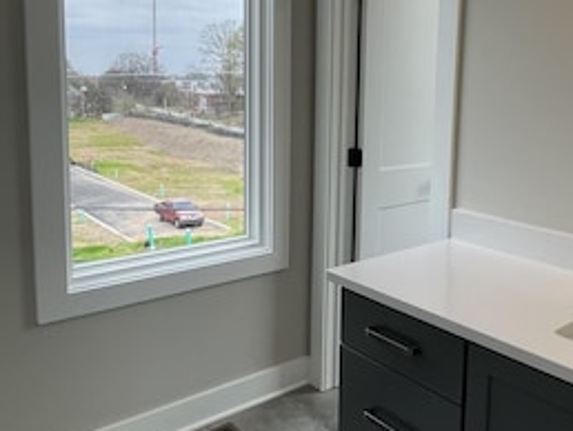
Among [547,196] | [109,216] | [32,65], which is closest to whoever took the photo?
[547,196]

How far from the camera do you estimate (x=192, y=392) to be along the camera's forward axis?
102 inches

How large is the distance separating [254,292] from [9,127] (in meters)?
1.14

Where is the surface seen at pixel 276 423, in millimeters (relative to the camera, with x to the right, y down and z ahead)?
(-7, 847, 2597)

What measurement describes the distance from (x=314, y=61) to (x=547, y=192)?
4.09 ft

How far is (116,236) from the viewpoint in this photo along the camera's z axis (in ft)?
7.84

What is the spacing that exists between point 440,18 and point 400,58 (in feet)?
2.34

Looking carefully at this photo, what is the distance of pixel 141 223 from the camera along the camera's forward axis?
2441mm

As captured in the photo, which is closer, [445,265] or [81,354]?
[445,265]

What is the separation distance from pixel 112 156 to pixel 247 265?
699 mm

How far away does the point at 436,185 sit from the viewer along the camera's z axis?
2.05m

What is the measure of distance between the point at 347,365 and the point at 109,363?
106 centimetres

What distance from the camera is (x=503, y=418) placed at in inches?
49.5

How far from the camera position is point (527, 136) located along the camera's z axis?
1.72 metres

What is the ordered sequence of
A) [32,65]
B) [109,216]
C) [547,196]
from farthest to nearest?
1. [109,216]
2. [32,65]
3. [547,196]

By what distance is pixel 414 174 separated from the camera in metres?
2.81

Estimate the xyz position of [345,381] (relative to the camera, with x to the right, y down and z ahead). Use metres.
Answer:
(0.18, 0.46, 1.71)

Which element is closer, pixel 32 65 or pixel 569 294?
pixel 569 294

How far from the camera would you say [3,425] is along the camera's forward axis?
2.23m

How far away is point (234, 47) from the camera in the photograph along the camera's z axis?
97.5 inches

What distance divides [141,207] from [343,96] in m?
0.92

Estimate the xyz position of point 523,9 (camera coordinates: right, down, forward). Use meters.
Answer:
(0.73, -0.63, 1.66)

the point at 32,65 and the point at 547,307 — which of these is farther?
the point at 32,65
